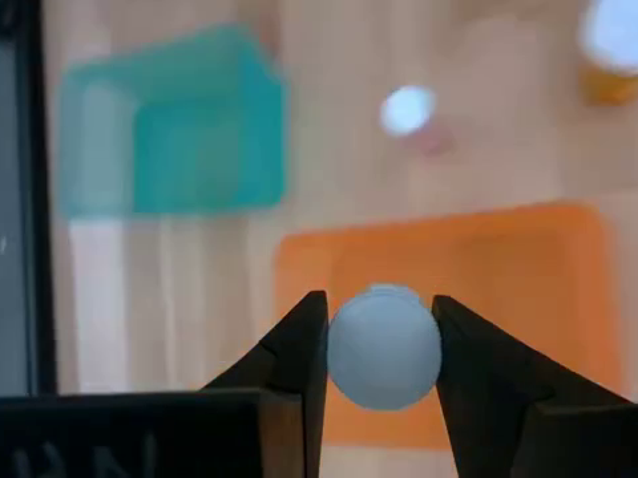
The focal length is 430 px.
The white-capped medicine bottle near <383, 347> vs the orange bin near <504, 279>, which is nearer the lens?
the white-capped medicine bottle
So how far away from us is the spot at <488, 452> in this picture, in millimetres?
Close to 76 mm.
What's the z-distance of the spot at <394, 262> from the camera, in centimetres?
Close to 30.9 cm.
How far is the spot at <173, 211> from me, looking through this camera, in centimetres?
Somewhere near 39.8 cm.
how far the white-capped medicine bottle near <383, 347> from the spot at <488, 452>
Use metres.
Straight line: 0.028 m.
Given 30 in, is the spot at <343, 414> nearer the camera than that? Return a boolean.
true
